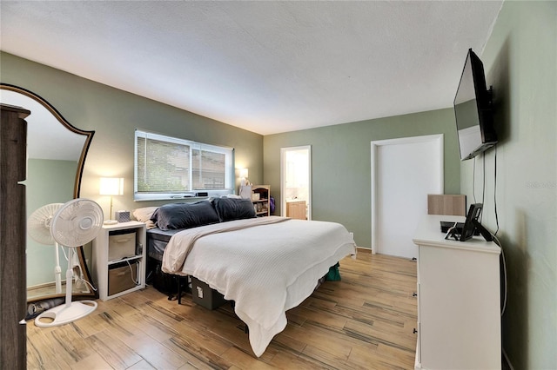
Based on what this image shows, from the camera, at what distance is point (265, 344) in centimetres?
155

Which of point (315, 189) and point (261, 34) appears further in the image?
point (315, 189)

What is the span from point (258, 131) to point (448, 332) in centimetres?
465

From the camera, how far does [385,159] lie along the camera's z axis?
166 inches

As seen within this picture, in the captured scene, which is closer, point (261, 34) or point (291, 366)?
point (291, 366)

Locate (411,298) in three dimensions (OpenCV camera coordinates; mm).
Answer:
(1434, 1228, 2527)

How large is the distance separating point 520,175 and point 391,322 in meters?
1.53

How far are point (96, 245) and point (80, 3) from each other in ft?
7.55

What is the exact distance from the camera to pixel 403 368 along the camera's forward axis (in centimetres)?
156

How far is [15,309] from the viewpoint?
647 millimetres

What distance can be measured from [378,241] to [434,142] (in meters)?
1.93

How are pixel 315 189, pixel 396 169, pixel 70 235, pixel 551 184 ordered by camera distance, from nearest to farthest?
pixel 551 184 → pixel 70 235 → pixel 396 169 → pixel 315 189

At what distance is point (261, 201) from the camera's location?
5.06 m

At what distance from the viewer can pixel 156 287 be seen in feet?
9.20

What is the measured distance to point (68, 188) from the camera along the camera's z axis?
2.53m

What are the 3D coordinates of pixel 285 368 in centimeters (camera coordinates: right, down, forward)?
(4, 123, 157)

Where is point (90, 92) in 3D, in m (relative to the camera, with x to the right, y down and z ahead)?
(-2.20, -1.08, 2.73)

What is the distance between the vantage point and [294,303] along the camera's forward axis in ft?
5.82

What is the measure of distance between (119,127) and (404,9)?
3.27 m

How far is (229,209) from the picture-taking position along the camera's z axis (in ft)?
11.7

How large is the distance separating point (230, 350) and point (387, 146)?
3.89 m

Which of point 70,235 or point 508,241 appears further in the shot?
point 70,235

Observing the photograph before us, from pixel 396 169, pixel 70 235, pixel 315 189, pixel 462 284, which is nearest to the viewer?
pixel 462 284
